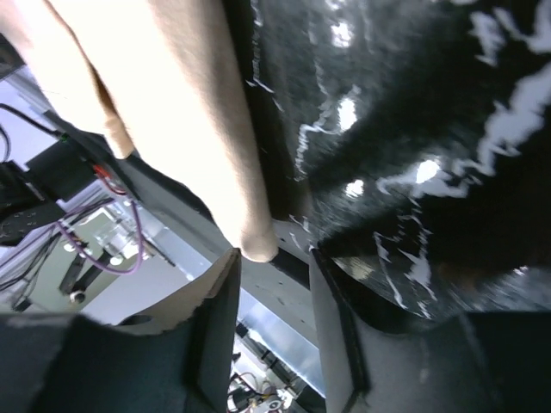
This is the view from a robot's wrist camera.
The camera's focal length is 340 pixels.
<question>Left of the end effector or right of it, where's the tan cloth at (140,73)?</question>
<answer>Left</answer>
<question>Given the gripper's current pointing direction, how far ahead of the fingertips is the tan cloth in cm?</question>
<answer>3.1 cm</answer>
